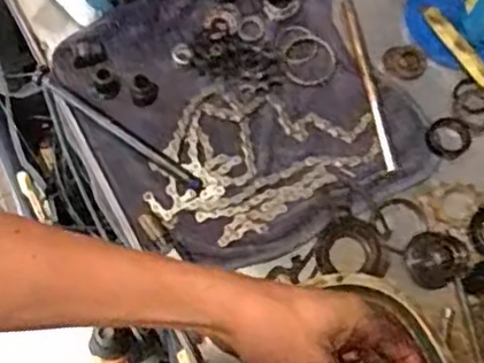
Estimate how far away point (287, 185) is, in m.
0.628
